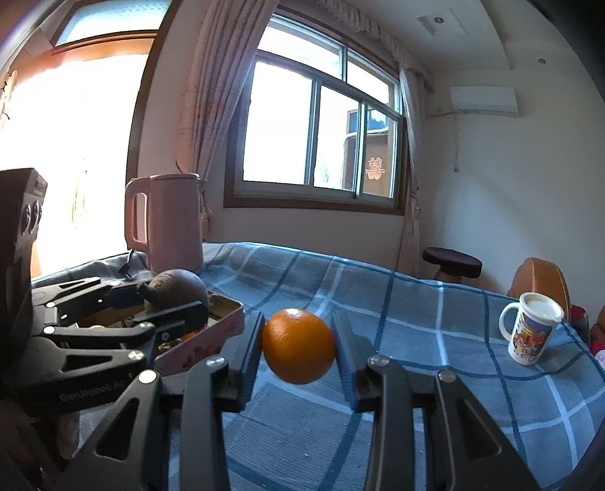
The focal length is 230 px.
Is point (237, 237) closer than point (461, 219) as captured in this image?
Yes

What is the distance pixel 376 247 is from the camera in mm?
2139

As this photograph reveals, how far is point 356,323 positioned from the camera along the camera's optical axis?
350 millimetres

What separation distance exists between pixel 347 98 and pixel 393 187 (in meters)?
1.038

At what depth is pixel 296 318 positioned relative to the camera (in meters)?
0.105

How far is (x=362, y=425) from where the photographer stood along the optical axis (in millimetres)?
169

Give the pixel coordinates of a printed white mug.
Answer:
(533,328)

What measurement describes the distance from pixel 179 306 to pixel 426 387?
134mm

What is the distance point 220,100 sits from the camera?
907mm

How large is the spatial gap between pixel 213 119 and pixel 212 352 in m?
1.088

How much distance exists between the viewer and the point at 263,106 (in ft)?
4.077

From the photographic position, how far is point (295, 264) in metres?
0.487

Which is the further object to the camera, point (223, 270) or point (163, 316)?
point (223, 270)

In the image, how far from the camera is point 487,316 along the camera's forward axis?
30.8 centimetres

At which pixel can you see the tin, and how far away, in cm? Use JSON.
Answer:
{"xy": [226, 302], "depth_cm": 30.9}

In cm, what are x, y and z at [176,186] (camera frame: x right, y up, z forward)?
(-24.7, 15.0, 41.7)

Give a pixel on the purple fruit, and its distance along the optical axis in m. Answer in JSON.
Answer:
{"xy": [177, 284], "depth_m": 0.139}

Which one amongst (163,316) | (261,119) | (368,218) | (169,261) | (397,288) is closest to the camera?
(163,316)

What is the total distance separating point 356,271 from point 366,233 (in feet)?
5.413

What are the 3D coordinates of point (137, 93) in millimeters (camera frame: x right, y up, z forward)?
(-805, 845, 740)
